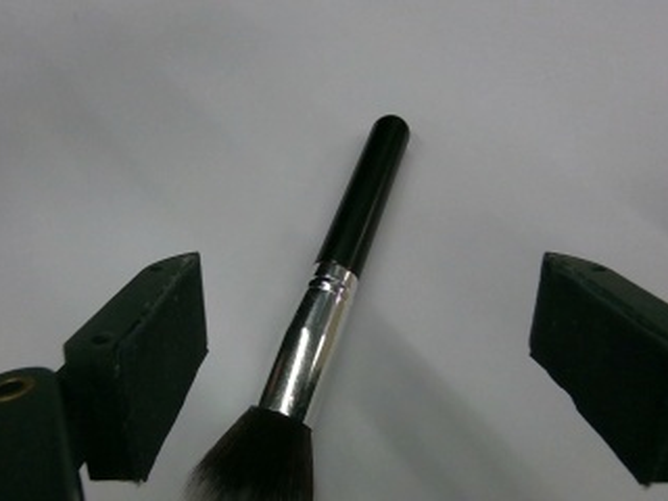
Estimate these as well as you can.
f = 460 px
What's the distance to the silver ferrule from the camera position? Spell it out.
Answer: thirteen centimetres
What's the distance to the black handle from the camera position? Spell it out.
Answer: sixteen centimetres
What's the distance to the brush from the camera position? Spell it out.
Answer: eleven centimetres
